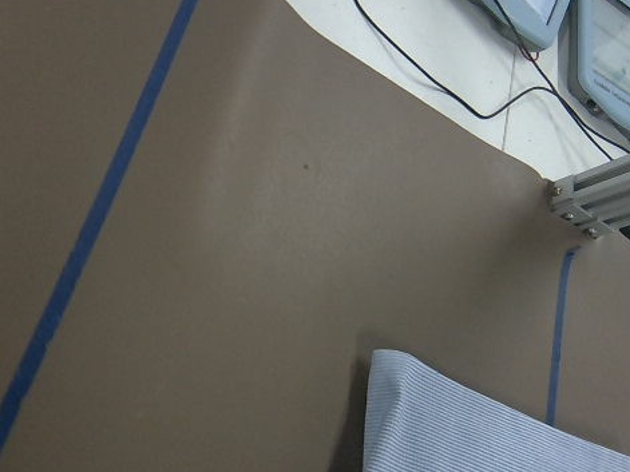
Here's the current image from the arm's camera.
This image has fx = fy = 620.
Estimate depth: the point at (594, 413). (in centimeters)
About 54.8 centimeters.

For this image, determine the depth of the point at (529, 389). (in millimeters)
Looks like 513 millimeters.

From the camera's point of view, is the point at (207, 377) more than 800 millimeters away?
no

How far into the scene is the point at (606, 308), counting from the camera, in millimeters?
Maybe 599 millimeters.

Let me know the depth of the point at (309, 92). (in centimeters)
About 47.3 centimeters from the camera.

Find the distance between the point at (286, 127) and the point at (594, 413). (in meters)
0.364 meters or so.

